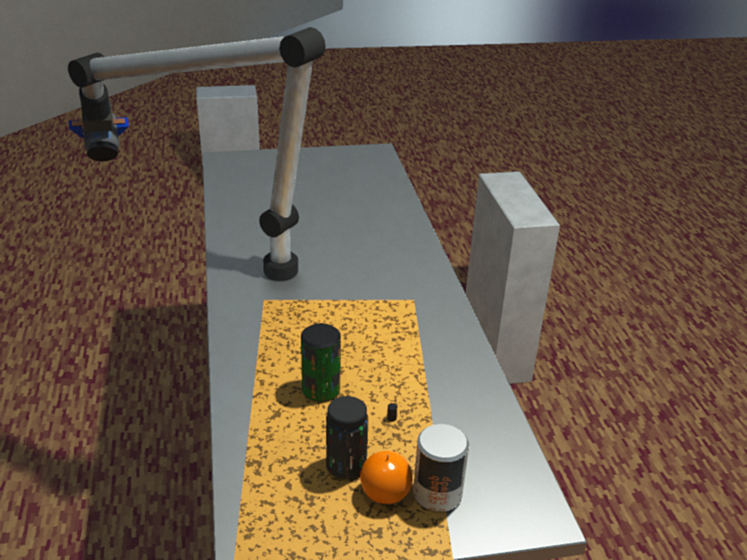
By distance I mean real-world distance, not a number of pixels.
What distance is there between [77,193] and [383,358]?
2.648 metres

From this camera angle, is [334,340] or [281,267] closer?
[334,340]

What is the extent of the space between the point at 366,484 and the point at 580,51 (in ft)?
16.574

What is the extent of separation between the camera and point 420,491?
3.885ft

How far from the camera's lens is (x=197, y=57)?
1488 millimetres

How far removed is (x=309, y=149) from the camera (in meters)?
2.225

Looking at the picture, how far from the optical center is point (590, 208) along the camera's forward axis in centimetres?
373.4

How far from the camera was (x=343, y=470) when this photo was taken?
4.013ft

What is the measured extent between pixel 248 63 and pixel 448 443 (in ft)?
2.496

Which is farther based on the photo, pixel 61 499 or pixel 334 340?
pixel 61 499

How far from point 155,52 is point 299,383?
2.219 feet

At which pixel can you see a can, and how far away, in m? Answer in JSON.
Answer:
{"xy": [440, 467], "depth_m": 1.139}

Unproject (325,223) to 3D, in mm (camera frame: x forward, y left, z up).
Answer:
(1891, 111, 130)

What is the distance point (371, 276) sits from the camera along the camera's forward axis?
1.710 m

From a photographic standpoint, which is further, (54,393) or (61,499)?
(54,393)

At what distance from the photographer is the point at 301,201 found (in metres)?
1.978

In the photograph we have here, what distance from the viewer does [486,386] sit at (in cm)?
142.9

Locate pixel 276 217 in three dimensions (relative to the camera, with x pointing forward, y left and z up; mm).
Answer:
(1605, 189, 122)
